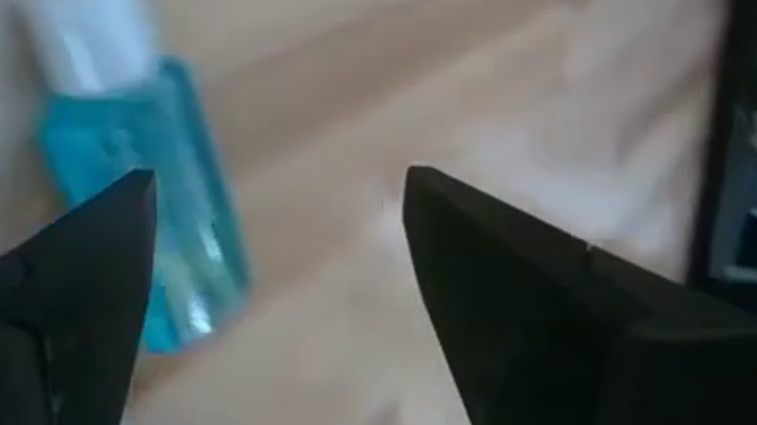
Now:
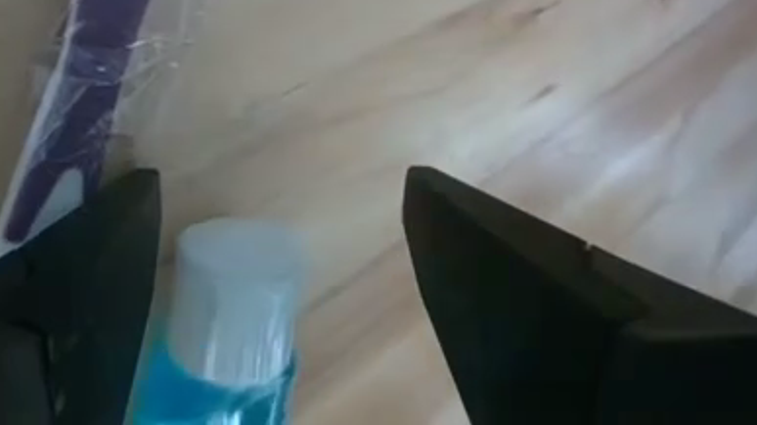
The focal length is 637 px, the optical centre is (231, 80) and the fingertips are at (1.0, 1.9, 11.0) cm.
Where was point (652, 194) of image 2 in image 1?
[552, 71]
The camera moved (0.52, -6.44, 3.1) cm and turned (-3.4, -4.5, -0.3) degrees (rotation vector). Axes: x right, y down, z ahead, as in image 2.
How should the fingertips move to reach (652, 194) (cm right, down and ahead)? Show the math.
In image 1: (552, 71)
Lens distortion: small
Without the rotation = (552, 71) rotated by (3.4, 4.5, 0.3) degrees = (619, 34)
Shift in y = 34 − 194 = -160 px
Pixels from centre = 34 − 80 = -46 px
Depth = (focal length × move down − pixels from centre × move ahead) ÷ shift = (637 × (-6.44) − (-46) × 3.1) ÷ (-160) = (-4102.28 − (-142.6)) ÷ (-160) = -3959.68 ÷ (-160) = 24.7 cm
Right of the camera ≈ 16.5 cm
Down from the camera ≈ 4.5 cm
Offset = (right, down, depth) − fingertips = (16.5, 4.5, 24.7) − (1.0, 1.9, 11.0) = (15.5, 2.6, 13.7) cm
Would closing now pinch that exact spot? no
